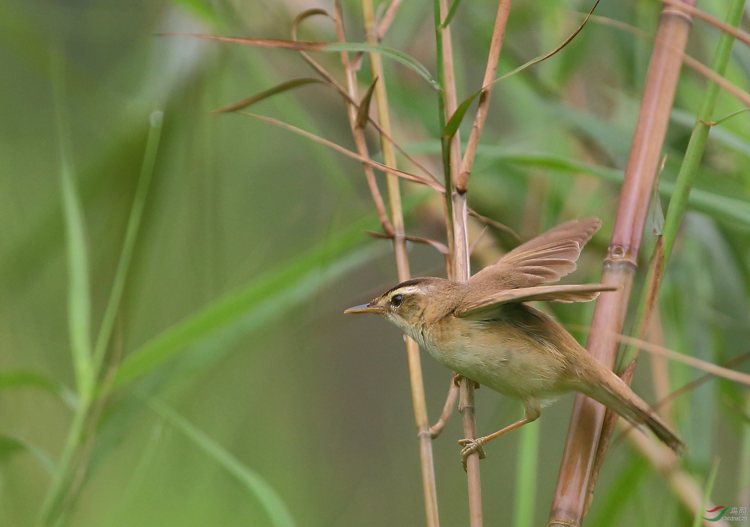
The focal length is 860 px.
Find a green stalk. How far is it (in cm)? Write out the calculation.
Position in the image: (127, 240)
Edge pixels: (96, 372), (159, 111)
Apparent span = sqrt((159 - 96)^2 + (372 - 111)^2) = 268 px
Actual span: about 10.5 cm
Distance = focal length * actual span / apparent span = 860 * 10.5 / 268 = 33.7 cm
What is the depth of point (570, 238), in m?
0.336
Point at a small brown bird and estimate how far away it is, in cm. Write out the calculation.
Position in the image: (515, 331)
Edge pixels: (407, 280), (683, 445)
Apparent span = sqrt((683 - 407)^2 + (445 - 280)^2) = 322 px
Actual span: about 11.9 cm
Distance = focal length * actual span / apparent span = 860 * 11.9 / 322 = 31.8 cm
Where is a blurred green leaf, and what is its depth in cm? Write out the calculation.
Position in the image: (250, 301)
Edge pixels: (113, 382), (363, 243)
Apparent span = sqrt((363 - 113)^2 + (382 - 243)^2) = 286 px
Actual span: about 11.4 cm
Distance = focal length * actual span / apparent span = 860 * 11.4 / 286 = 34.3 cm
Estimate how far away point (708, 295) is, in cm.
41.2
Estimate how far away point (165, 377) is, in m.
0.349
